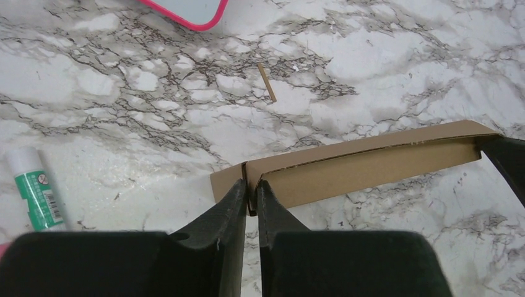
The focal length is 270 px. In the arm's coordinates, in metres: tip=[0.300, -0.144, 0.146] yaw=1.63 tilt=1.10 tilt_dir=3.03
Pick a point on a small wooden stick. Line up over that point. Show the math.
Small wooden stick: at (259, 65)
Going straight down, the gripper lands at: (250, 185)
Offset right in the image ~ 0.047 m
Offset up in the image ~ 0.150 m
Image right, in the arm's axes = (cos(yaw), sin(yaw)) = (cos(1.63), sin(1.63)) = (-0.059, 0.998)
Image up, in the arm's axes = (-sin(yaw), cos(yaw)) = (-0.998, -0.059)
Move = offset right * image right + offset up * image up = 0.047 * (-0.059, 0.998) + 0.150 * (-0.998, -0.059) = (-0.152, 0.038) m
Goal = tip + move = (0.300, -0.144) + (-0.152, 0.038) = (0.148, -0.106) m
Distance to move = sqrt((-0.152)**2 + 0.038**2) = 0.157 m
Lined up before the move (within 0.02 m)? 0.157 >= 0.02, so no
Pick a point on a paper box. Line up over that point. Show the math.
Paper box: at (312, 174)
Going straight down, the gripper lands at: (250, 185)
Offset right in the image ~ 0.040 m
Offset up in the image ~ 0.008 m
Image right, in the arm's axes = (cos(yaw), sin(yaw)) = (cos(1.63), sin(1.63)) = (-0.059, 0.998)
Image up, in the arm's axes = (-sin(yaw), cos(yaw)) = (-0.998, -0.059)
Move = offset right * image right + offset up * image up = 0.040 * (-0.059, 0.998) + 0.008 * (-0.998, -0.059) = (-0.010, 0.039) m
Goal = tip + move = (0.300, -0.144) + (-0.010, 0.039) = (0.290, -0.105) m
Distance to move = sqrt((-0.010)**2 + 0.039**2) = 0.040 m
Lined up before the move (within 0.02 m)? 0.040 >= 0.02, so no
